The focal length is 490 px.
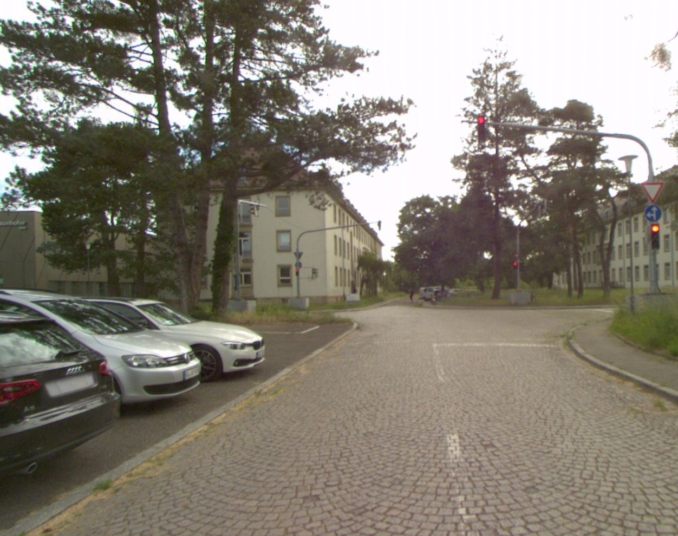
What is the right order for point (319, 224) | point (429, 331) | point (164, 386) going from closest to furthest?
point (164, 386), point (429, 331), point (319, 224)

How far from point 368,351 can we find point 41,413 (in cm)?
986

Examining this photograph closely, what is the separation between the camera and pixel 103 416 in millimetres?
4943

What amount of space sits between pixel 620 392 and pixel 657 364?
2.45 m

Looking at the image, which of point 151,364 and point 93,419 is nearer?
point 93,419

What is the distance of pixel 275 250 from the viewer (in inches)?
2035

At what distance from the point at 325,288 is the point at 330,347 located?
35.7 m

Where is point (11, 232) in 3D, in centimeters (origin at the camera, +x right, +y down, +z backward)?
(-3082, -330, -5655)

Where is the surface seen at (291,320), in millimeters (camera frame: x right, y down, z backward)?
(-1877, 2379, -23159)

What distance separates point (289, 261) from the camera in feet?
168

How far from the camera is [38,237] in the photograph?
2215 inches

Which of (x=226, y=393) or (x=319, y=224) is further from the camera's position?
(x=319, y=224)

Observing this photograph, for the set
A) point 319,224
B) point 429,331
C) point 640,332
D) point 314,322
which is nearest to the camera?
point 640,332

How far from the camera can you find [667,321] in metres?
9.52

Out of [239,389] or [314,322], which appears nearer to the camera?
[239,389]

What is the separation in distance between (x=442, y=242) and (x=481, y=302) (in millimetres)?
16278

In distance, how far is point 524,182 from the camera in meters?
43.9

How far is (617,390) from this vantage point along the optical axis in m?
7.19

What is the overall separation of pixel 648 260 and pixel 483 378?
64505 millimetres

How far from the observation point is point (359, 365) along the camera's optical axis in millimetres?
11040

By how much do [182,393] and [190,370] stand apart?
0.40 meters

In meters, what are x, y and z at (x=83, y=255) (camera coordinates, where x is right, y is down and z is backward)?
(-19.74, -0.85, -45.29)

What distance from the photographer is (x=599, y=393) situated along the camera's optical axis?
7.09 meters
